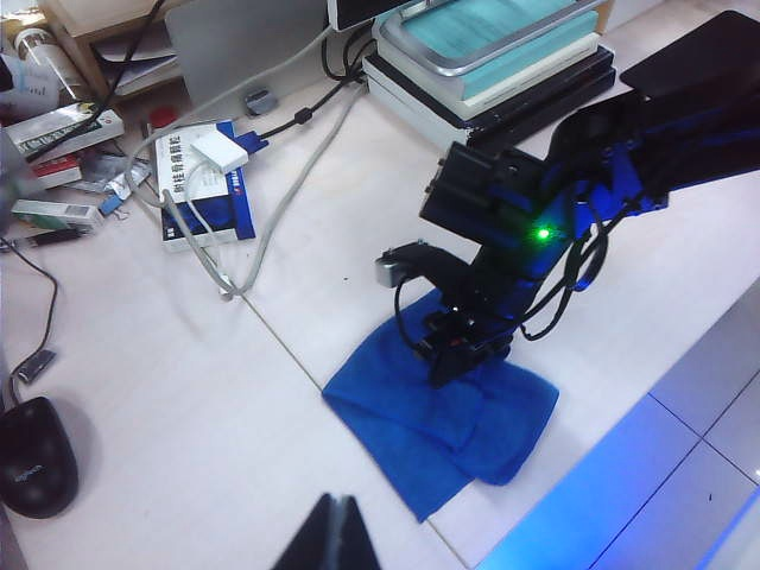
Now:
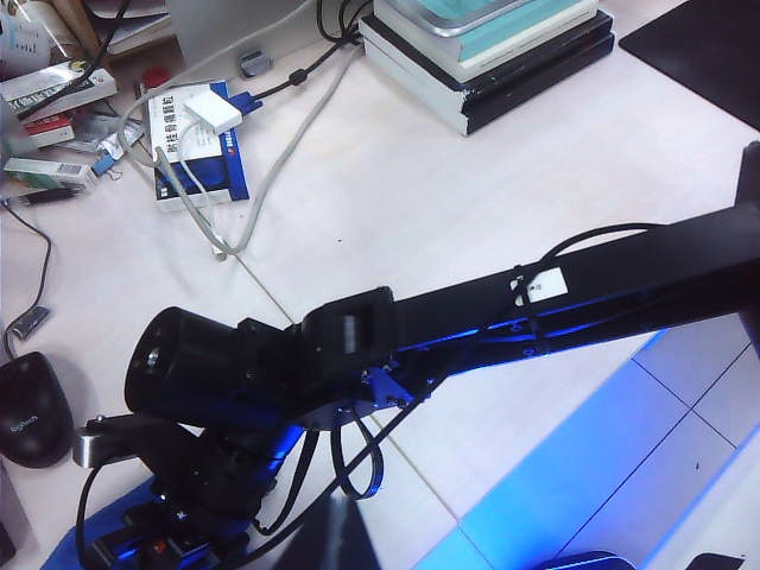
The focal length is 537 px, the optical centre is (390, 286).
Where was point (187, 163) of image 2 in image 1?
[193, 203]
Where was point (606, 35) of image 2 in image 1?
[607, 70]
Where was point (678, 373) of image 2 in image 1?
[688, 401]
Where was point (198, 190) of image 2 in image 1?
[205, 230]
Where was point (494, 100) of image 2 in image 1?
[496, 137]
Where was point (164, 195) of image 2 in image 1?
[171, 235]
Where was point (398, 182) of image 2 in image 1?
[403, 218]
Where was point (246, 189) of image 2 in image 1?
[252, 228]
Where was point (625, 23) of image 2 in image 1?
[625, 58]
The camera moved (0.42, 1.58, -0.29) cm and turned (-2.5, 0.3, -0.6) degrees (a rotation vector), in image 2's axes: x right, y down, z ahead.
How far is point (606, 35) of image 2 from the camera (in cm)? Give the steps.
Same point in image 1: (607, 70)
Lens distortion: small
Corrected for the turn = (607, 70) rotated by (2.5, -0.3, 0.6) degrees = (610, 45)
Disparity in y = 45 − 35 = 10 px
Pixels from centre = 45 − 286 = -241 px
Depth = (focal length × move down − pixels from centre × move ahead) ÷ disparity = (537 × 1.58 − (-241) × (-0.29)) ÷ 10 = (848.46 − 69.89) ÷ 10 = 778.57 ÷ 10 = 77.9 cm
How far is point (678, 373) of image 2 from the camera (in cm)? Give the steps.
Same point in image 1: (688, 401)
Lens distortion: small
Corrected for the turn = (688, 401) rotated by (2.5, -0.3, 0.6) degrees = (681, 379)
Disparity in y = 379 − 373 = 6 px, too small to triangulate
Estimated depth ≈ 137.4 cm
